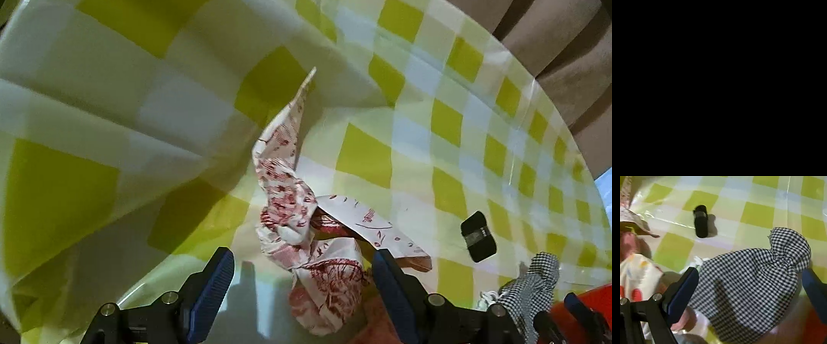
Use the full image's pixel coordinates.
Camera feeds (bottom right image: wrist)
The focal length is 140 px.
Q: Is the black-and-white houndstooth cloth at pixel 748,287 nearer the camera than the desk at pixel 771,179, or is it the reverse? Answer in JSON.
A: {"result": "black-and-white houndstooth cloth"}
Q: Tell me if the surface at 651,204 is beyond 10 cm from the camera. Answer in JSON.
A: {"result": true}
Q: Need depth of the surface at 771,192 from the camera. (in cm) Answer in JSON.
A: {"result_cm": 25}
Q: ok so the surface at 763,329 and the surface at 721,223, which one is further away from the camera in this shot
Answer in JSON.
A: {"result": "surface at 721,223"}
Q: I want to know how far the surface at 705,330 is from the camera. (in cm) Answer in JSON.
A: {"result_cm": 16}
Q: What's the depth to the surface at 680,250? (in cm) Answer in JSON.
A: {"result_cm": 20}
